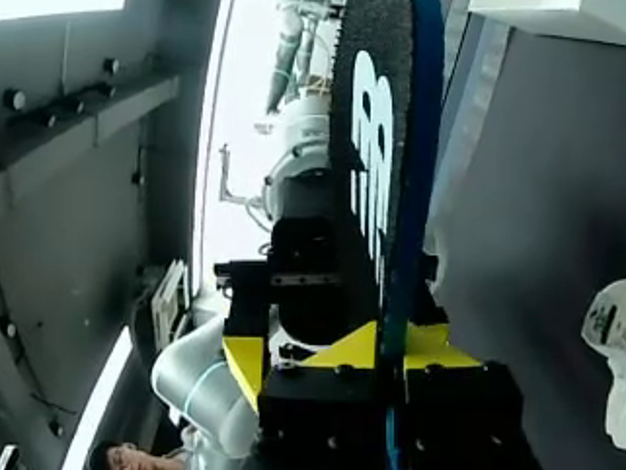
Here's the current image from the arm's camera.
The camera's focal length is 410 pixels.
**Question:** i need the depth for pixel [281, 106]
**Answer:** 156.3 centimetres

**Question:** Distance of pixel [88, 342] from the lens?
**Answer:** 414.8 centimetres

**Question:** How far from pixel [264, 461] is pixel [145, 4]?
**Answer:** 493.3 centimetres

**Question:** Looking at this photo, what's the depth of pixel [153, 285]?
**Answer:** 506.0 centimetres

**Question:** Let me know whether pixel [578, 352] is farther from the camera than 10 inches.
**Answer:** yep

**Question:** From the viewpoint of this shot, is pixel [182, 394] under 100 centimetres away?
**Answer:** yep

